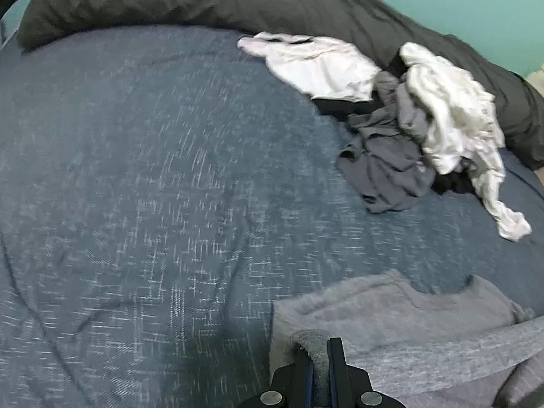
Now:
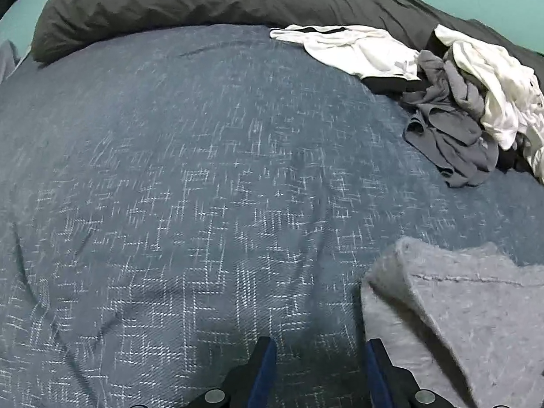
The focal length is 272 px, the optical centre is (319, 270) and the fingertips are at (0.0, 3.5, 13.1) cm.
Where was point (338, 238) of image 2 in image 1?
[250, 265]
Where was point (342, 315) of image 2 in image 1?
[246, 325]
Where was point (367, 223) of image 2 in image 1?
[277, 251]
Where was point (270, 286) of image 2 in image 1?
[195, 301]
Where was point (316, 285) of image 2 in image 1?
[228, 302]
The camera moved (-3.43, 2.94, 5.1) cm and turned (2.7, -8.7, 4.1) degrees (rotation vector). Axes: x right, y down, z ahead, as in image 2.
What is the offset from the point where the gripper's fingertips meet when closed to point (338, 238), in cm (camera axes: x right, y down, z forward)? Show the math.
Match in image 1: (250, 265)
Lens distortion: small
Without the rotation = (250, 265) rotated by (-2.7, 8.7, -4.1) degrees = (293, 281)
Disparity in x = 293 - 338 = -45 px
Pixels from centre = 293 - 319 = -26 px
Depth = (focal length · move right - pixels from centre · move ahead) / disparity = (272 · (-3.43) - (-26) · 5.1) / (-45) = (-932.96 - (-132.6)) / (-45) = -800.36 / (-45) = 17.8 cm
Right of the camera = (x - centre x) · depth / focal length = (338 - 319) · 17.8 / 272 = 1.2 cm
Down from the camera = (y - centre y) · depth / focal length = (238 - 270) · 17.8 / 272 = -2.1 cm
Offset = (right, down, depth) - fingertips = (1.2, -2.1, 17.8) - (0.0, 3.5, 13.1) = (1.2, -5.6, 4.7) cm
Between the fingers? no
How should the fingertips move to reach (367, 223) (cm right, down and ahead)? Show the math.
Match in image 1: (277, 251)
Lens distortion: small
Without the rotation = (277, 251) rotated by (-2.7, 8.7, -4.1) degrees = (318, 266)
Disparity in x = 318 - 367 = -49 px
Pixels from centre = 318 - 319 = -1 px
Depth = (focal length · move right - pixels from centre · move ahead) / disparity = (272 · (-3.43) - (-1) · 5.1) / (-49) = (-932.96 - (-5.1)) / (-49) = -927.86 / (-49) = 18.9 cm
Right of the camera = (x - centre x) · depth / focal length = (367 - 319) · 18.9 / 272 = 3.3 cm
Down from the camera = (y - centre y) · depth / focal length = (223 - 270) · 18.9 / 272 = -3.3 cm
Offset = (right, down, depth) - fingertips = (3.3, -3.3, 18.9) - (0.0, 3.5, 13.1) = (3.3, -6.8, 5.8) cm
Between the fingers? no
